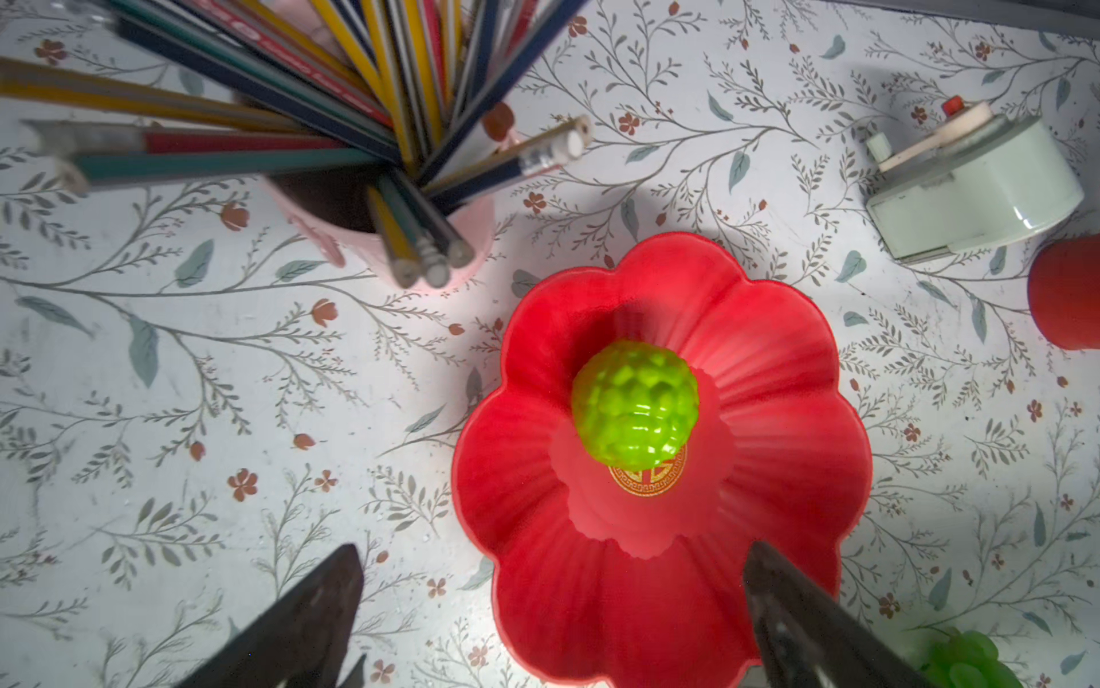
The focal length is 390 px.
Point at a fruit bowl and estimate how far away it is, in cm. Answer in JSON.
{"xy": [616, 550], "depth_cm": 26.1}
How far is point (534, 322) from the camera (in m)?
0.22
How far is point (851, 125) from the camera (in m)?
0.31
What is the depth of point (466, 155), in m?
0.15
